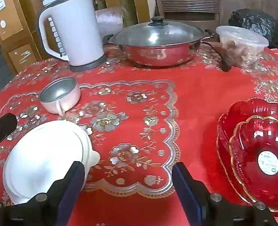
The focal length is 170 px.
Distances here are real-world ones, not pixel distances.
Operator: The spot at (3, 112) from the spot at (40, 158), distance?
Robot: 35.9 cm
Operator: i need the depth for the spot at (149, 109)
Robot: 32.7 cm
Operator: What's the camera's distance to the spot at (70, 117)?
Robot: 34.4 cm
